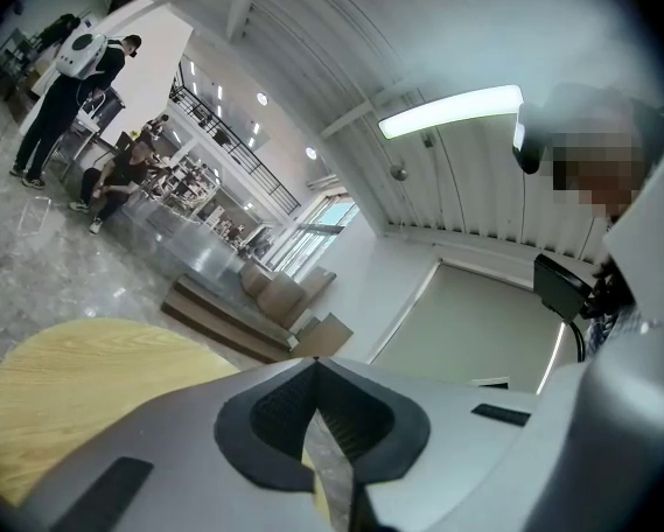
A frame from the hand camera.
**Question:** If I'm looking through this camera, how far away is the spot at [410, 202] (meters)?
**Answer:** approx. 2.267 meters

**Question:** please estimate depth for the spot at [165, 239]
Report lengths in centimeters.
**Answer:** approx. 163.3 centimeters

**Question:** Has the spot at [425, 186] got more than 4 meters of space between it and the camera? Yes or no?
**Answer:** no

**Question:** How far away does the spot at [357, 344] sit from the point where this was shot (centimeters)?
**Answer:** approx. 209.3 centimeters

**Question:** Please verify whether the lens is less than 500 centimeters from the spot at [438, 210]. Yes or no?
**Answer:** yes

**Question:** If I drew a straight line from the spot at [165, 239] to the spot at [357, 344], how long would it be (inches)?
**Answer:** approx. 109.2 inches

